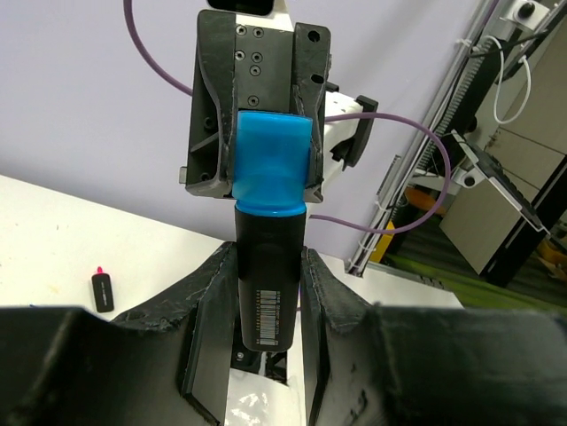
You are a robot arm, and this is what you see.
Q1. Please give distance of the surface at (482, 282) from the surface at (55, 184). In inches, please. No need to be exact.
A1. Approximately 127 inches

Q2. What's the length of the vector from the surface at (393, 19) to the surface at (462, 239)? In inches, please. No need to be exact.
A2. Approximately 129 inches

Q3. Does the surface at (485, 257) appear closer to the camera than the surface at (393, 19) in this picture? Reply YES or NO.
A3. NO

Q4. Which one is less deep in the scene, the surface at (462, 239) or the surface at (55, 184)?
A4. The surface at (55, 184)

Q5. Work out how far the surface at (397, 56) is from the surface at (104, 397). In inches, please. No need to be exact.
A5. Approximately 29 inches

